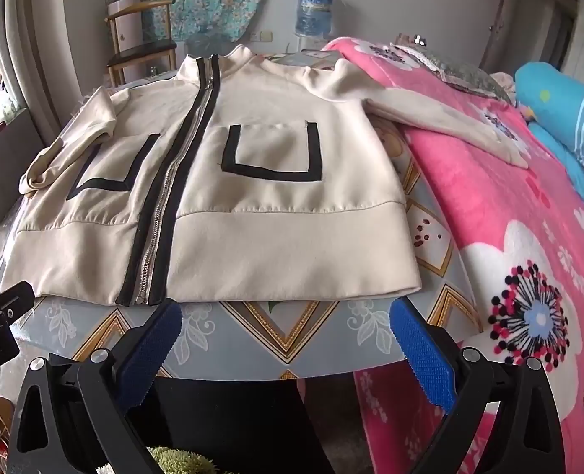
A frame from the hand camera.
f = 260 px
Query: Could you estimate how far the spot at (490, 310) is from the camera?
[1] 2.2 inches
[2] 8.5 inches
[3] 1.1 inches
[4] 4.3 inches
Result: 2
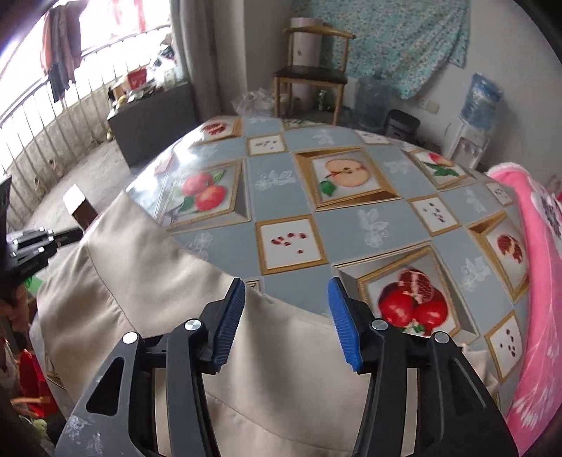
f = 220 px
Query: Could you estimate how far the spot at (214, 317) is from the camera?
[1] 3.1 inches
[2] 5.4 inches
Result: 1
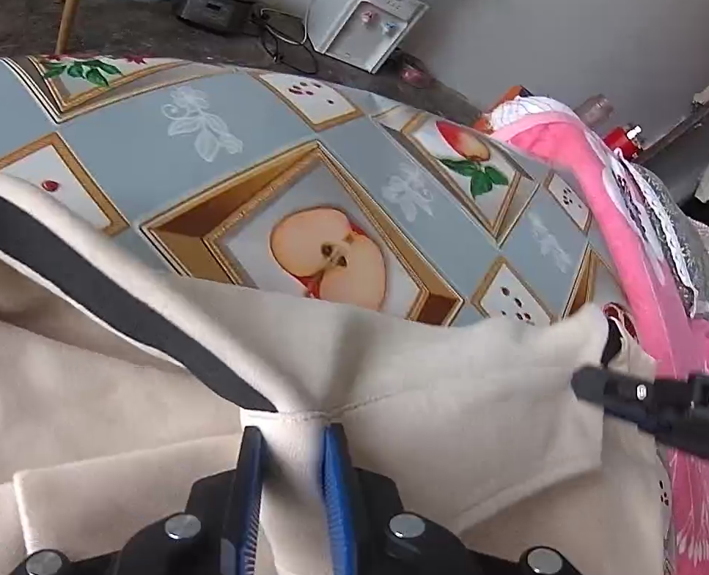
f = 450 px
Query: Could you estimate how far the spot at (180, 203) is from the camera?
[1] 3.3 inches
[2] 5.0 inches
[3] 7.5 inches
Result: 3
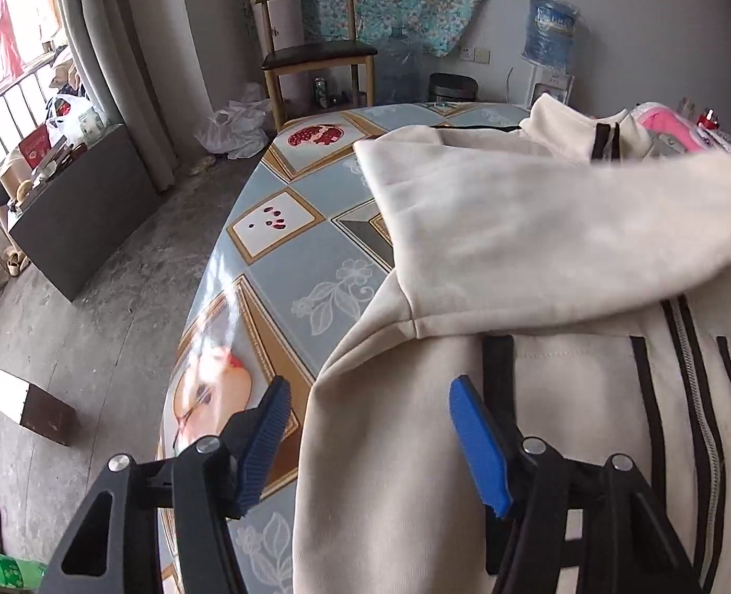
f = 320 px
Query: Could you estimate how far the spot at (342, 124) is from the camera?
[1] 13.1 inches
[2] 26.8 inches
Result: 1
